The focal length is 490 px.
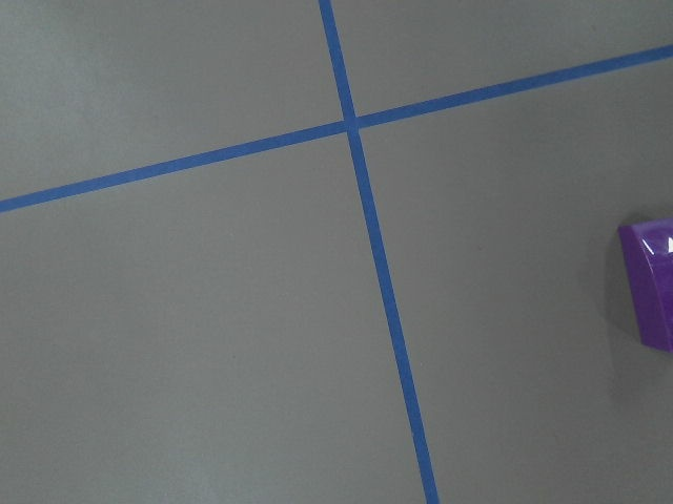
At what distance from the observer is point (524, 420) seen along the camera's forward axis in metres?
0.387

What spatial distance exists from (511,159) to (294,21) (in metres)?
0.210

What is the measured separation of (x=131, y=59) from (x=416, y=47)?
239 millimetres

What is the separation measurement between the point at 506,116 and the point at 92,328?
15.12 inches

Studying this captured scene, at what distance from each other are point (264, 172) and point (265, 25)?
12.3 centimetres

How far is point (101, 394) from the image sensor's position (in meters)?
0.410

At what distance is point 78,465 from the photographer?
410mm

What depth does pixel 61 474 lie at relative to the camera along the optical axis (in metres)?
0.411

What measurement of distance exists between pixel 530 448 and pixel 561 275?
0.458 ft

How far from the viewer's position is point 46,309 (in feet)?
1.361

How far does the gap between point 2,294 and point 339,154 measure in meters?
0.311

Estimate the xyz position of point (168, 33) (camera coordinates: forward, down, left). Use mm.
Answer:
(412, -187, 142)

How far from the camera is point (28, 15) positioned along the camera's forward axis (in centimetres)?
42.1

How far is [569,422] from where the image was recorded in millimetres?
385

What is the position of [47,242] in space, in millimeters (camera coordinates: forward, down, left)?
(416, -11, 246)

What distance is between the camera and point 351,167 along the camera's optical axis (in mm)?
400

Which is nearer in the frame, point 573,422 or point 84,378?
point 573,422

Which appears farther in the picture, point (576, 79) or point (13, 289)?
point (13, 289)

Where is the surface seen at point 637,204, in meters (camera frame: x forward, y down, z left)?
(0.385, -0.040, -0.237)

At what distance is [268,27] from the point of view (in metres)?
0.406
